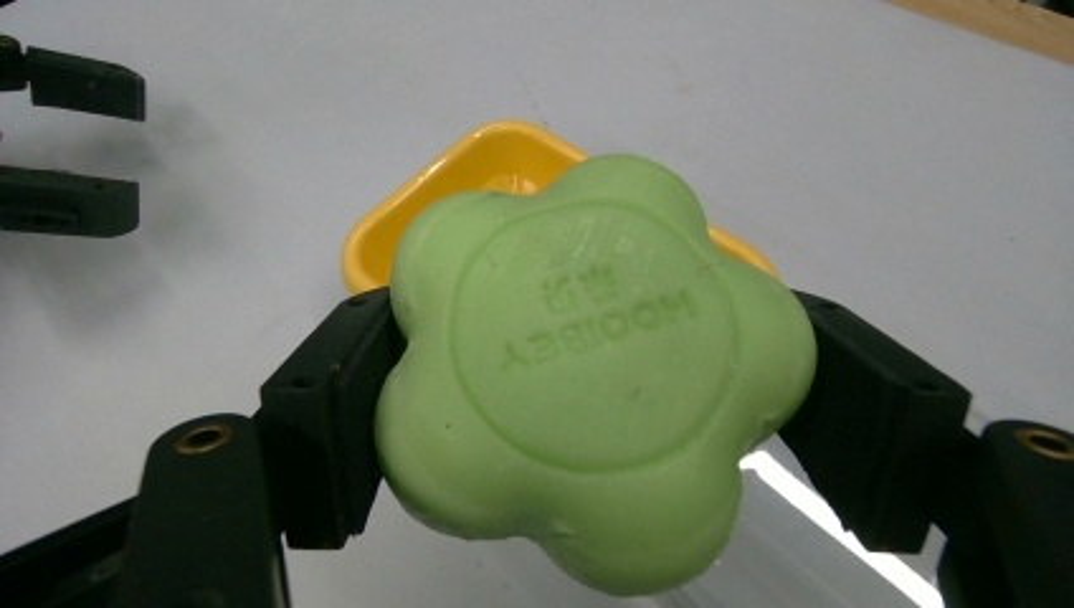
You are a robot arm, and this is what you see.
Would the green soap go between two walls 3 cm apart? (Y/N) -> N.
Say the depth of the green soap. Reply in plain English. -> It's 6.7 cm away.
